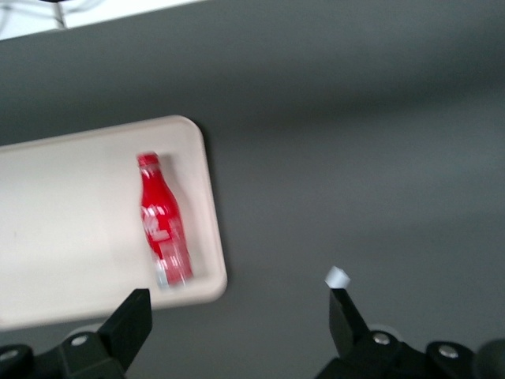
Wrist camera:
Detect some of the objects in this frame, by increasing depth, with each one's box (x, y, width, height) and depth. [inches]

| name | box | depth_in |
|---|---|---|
| red bottle | [137, 152, 56, 135] | 15.8 |
| white tray | [0, 116, 226, 213] | 17.9 |

